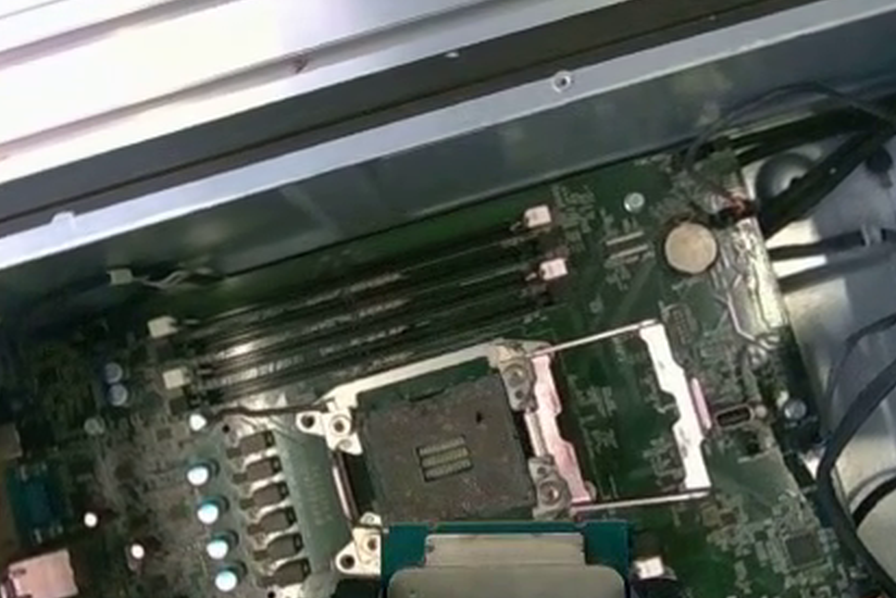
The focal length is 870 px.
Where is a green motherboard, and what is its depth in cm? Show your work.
Pixel: (573, 349)
Opposite edges: (76, 579), (814, 413)
Size in pixels = √((814 - 76)² + (579 - 413)²) = 756 px
Actual size ≈ 28.3 cm
Distance from the camera = focal length · actual size / size in pixels = 870 · 28.3 / 756 = 32.6 cm
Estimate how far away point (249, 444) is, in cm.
33.0
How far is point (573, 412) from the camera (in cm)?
33.3
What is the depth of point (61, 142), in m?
0.364
